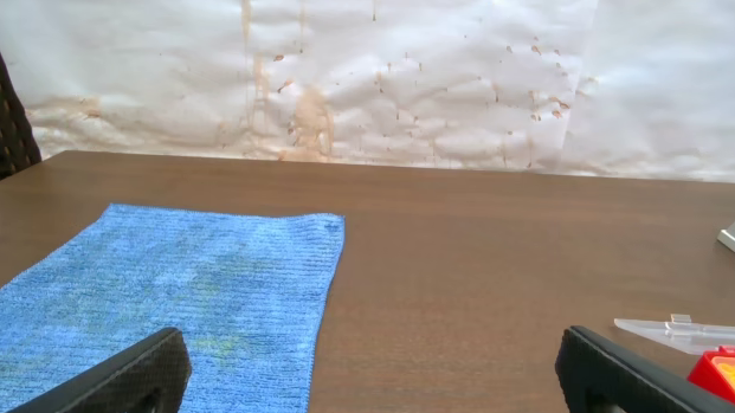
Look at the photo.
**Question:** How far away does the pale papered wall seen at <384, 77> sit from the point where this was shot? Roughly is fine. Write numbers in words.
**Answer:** Fifty-six centimetres.

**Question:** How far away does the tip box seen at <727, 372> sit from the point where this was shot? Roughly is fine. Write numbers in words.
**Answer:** Twenty-three centimetres.

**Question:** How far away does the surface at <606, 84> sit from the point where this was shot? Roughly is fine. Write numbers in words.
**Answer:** Fifty-five centimetres.

